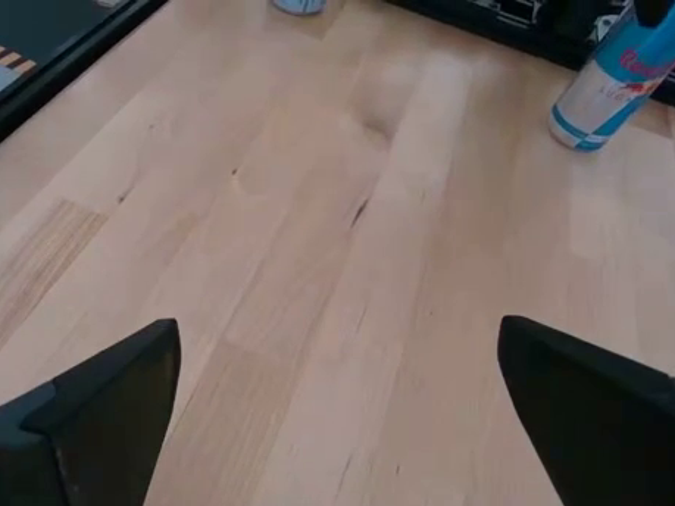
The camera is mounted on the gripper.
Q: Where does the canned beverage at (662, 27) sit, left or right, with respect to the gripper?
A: right
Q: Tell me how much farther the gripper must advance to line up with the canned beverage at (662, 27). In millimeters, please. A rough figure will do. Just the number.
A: 265
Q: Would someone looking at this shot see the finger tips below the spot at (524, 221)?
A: yes
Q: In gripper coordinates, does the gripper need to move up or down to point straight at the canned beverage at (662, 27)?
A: up
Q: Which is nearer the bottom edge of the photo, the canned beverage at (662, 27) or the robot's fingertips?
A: the robot's fingertips
